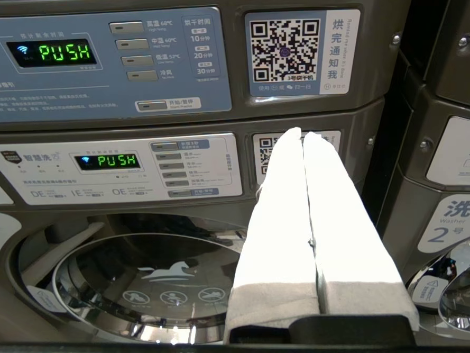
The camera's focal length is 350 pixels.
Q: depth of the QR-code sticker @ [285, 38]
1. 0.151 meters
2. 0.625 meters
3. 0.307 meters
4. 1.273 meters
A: 3. 0.307 meters
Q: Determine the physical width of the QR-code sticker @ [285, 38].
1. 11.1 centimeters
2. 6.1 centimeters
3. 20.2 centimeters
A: 2. 6.1 centimeters
